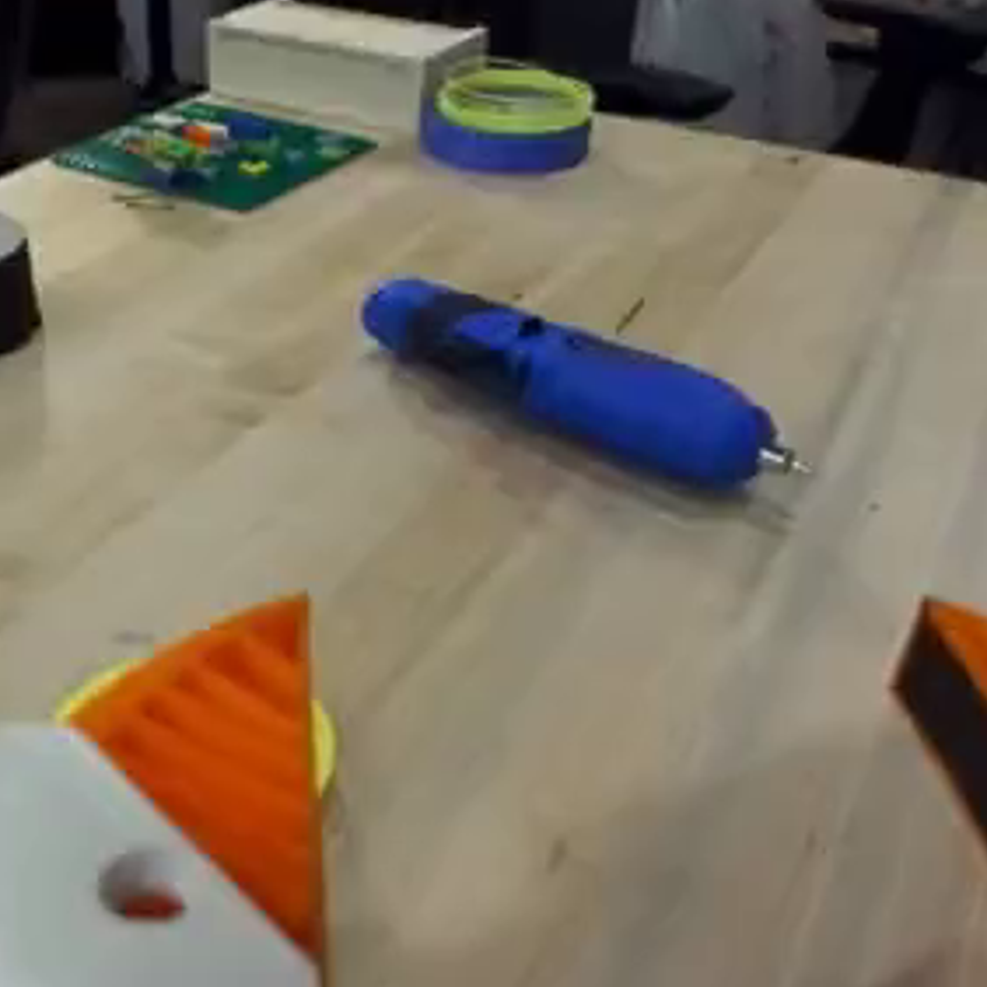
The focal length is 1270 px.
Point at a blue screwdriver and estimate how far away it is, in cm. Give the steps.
Position in the image: (614, 397)
Endpoints: (364, 316), (803, 462)
Size in pixels = √((803 - 364)² + (462 - 316)²) = 463 px
Actual size ≈ 21.3 cm
Depth = focal length × actual size / size in pixels = 1270 × 21.3 / 463 = 58.4 cm
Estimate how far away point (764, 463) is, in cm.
54.5
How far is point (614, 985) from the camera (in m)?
0.339
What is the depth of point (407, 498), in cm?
53.2
